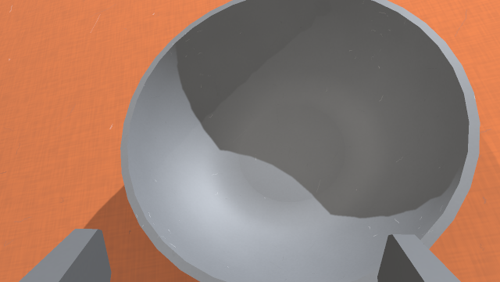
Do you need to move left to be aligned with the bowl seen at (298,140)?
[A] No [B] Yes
[A] No
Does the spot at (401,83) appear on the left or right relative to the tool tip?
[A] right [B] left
[A] right
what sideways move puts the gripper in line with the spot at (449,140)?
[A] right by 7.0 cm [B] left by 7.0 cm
[A] right by 7.0 cm
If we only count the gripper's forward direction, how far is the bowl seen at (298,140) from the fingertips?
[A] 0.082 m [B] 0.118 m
[A] 0.082 m
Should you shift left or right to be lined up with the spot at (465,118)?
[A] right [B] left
[A] right
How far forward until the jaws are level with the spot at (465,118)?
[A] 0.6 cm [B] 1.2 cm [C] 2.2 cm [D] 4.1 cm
[D] 4.1 cm
